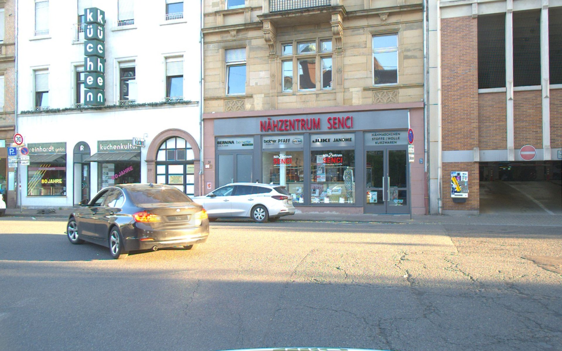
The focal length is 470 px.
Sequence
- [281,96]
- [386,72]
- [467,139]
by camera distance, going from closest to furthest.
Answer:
1. [467,139]
2. [281,96]
3. [386,72]

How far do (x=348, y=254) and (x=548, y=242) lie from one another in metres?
4.94

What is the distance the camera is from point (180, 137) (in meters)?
24.0

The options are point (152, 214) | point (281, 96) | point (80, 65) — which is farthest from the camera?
point (80, 65)

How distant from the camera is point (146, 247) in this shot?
337 inches

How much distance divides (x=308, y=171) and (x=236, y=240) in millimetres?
10692

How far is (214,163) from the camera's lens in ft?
76.3

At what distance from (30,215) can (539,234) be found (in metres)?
22.3

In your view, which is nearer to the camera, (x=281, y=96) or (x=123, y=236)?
(x=123, y=236)

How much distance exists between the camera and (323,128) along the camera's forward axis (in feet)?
70.6

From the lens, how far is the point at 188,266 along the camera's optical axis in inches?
331

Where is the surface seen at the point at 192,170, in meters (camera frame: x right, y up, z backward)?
(-4.71, 0.12, -23.94)

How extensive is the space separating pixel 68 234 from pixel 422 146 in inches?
554

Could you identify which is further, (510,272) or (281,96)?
(281,96)

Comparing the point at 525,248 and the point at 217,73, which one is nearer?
the point at 525,248

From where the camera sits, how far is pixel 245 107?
2289cm

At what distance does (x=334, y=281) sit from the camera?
22.7 ft

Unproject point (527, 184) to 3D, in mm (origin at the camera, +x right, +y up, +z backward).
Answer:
(14293, -646, -27901)

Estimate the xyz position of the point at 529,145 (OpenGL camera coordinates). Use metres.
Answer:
(9.86, 1.05, -19.12)

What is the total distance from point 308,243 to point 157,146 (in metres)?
15.5

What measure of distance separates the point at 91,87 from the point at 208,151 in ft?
22.9

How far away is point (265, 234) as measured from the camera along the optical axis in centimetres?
1284

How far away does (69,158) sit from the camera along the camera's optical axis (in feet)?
84.9
